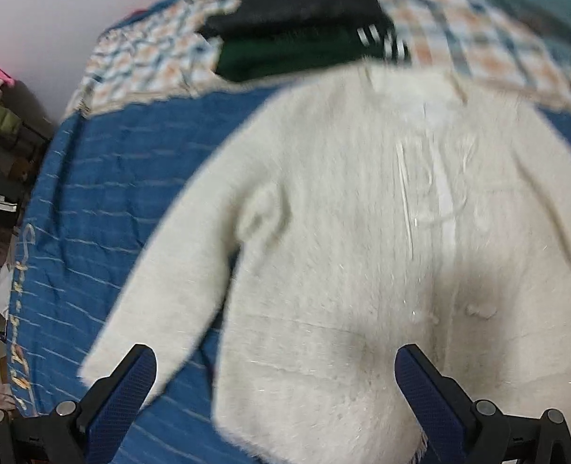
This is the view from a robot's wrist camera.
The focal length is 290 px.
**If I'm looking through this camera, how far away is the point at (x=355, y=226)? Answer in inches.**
12.3 inches

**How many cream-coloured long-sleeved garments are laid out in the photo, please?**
Just one

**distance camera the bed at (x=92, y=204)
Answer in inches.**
18.3 inches

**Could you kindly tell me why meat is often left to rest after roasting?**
Resting helps the meat keep more of its juices when it is cut.

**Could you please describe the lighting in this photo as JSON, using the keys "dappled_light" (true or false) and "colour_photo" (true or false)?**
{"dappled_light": true, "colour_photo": true}

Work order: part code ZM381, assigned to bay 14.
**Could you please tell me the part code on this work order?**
Part code ZM381

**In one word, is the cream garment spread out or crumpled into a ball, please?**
Spread

